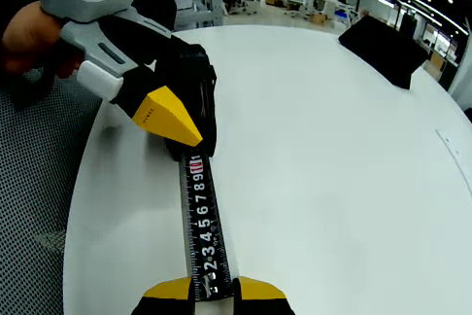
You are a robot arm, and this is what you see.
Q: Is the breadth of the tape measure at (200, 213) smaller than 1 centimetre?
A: No.
